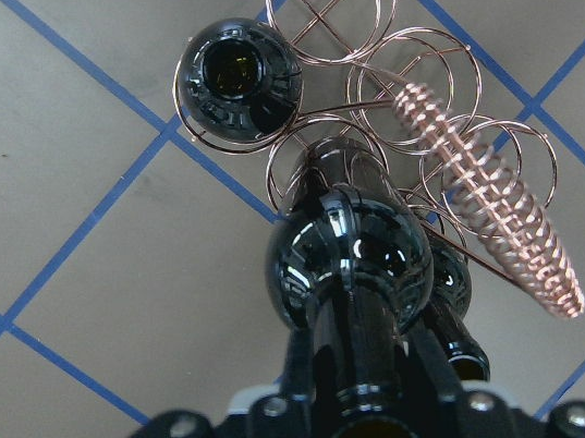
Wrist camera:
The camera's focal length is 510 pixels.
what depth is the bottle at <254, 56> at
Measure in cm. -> 27.2 centimeters
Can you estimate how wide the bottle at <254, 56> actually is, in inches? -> 2.8 inches
